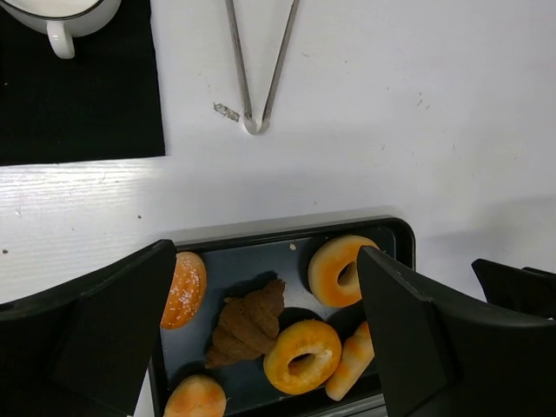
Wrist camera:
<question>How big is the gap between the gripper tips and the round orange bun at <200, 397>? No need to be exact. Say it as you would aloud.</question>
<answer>twenty-nine centimetres</answer>
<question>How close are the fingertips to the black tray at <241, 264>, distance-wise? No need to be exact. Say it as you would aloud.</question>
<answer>twenty-five centimetres</answer>
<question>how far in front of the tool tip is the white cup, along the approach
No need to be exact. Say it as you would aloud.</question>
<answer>twenty-one centimetres</answer>
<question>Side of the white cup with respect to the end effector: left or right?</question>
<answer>left</answer>
